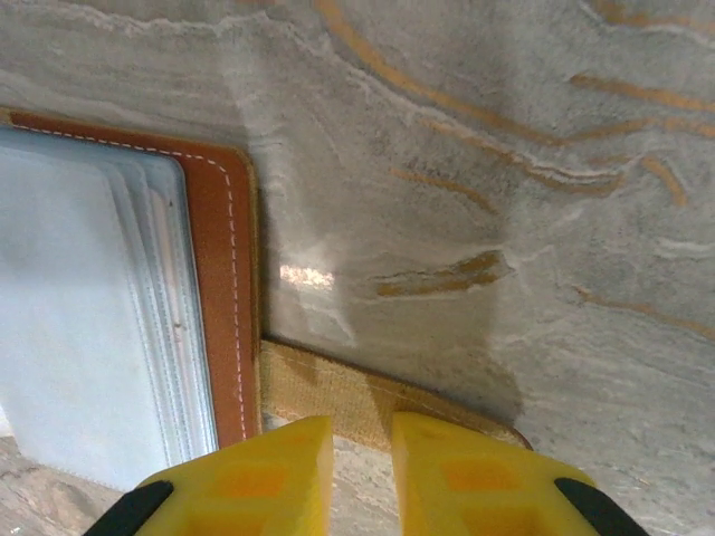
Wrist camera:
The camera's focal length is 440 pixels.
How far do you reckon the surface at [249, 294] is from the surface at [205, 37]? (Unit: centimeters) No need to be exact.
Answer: About 5cm
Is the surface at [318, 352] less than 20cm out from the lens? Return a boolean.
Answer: True
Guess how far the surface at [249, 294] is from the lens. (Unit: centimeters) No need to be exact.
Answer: About 9cm
